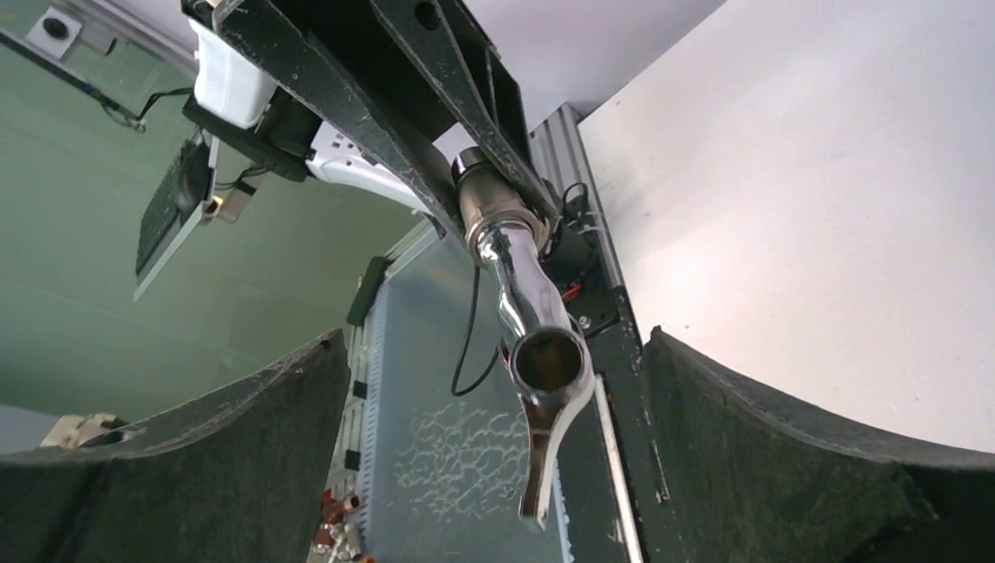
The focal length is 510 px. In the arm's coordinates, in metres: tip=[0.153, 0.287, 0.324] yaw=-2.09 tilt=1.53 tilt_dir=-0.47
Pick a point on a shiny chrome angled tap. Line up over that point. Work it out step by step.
Shiny chrome angled tap: pixel (550, 370)
Where the gripper would land: (851, 501)
Offset right in the picture: about 0.026 m, after correcting for the viewing angle (in raw pixels, the point is left of the landing spot)
Offset up in the picture: about -0.021 m, after correcting for the viewing angle (in raw pixels, the point is above the landing spot)
Picture right, in the arm's axes = (cos(yaw), sin(yaw)) = (cos(-2.09), sin(-2.09)) = (-0.496, -0.868)
Picture up, in the arm's axes = (-sin(yaw), cos(yaw)) = (0.868, -0.496)
Move = offset right * picture right + offset up * picture up = 0.026 * (-0.496, -0.868) + (-0.021) * (0.868, -0.496) = (-0.031, -0.012) m
Target = tip + move = (0.153, 0.287) + (-0.031, -0.012) = (0.122, 0.275) m
Distance to move = sqrt((-0.031)^2 + (-0.012)^2) = 0.033 m
Lined up to begin with (within 0.02 m)? 0.033 >= 0.02, so no
